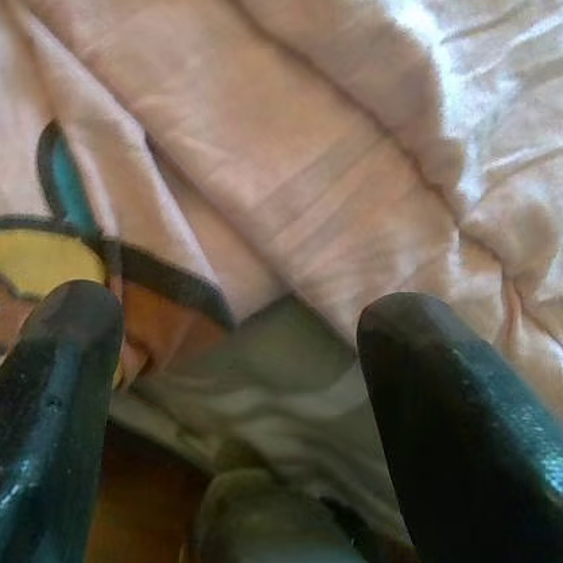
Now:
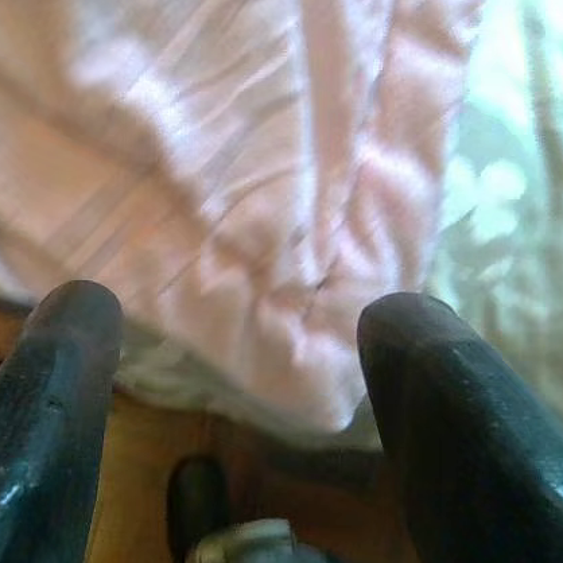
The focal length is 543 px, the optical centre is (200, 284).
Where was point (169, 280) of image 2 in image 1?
[400, 281]
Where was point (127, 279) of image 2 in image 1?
[347, 274]
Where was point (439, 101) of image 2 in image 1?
out of view
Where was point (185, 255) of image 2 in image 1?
[425, 248]
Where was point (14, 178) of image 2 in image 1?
[224, 115]
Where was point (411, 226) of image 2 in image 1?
out of view
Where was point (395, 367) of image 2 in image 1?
on the gripper
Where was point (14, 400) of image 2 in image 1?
on the gripper
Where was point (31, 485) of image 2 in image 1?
on the gripper
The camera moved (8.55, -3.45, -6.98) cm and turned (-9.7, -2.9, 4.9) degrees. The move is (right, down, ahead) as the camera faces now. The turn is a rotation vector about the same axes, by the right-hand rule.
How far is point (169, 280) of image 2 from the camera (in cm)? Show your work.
Same point in image 1: (400, 281)
Lens distortion: small
Corrected for the turn = (400, 281) rotated by (9.7, 2.9, -4.9) degrees = (431, 168)
Disparity in x = 431 − 169 = 262 px
Pixels from centre = 431 − 200 = 231 px
Depth = (focal length × move right − pixels from centre × move ahead) / disparity = (543 × 8.55 − 231 × (-6.98)) / 262 = (4642.65 − (-1612.38)) / 262 = 6255.03 / 262 = 23.9 cm
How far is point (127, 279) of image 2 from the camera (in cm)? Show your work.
Same point in image 1: (347, 274)
Lens distortion: small
Corrected for the turn = (347, 274) rotated by (9.7, 2.9, -4.9) degrees = (375, 166)
Disparity in x = 375 − 127 = 248 px
Pixels from centre = 375 − 200 = 175 px
Depth = (focal length × move right − pixels from centre × move ahead) / disparity = (543 × 8.55 − 175 × (-6.98)) / 248 = (4642.65 − (-1221.5)) / 248 = 5864.15 / 248 = 23.6 cm
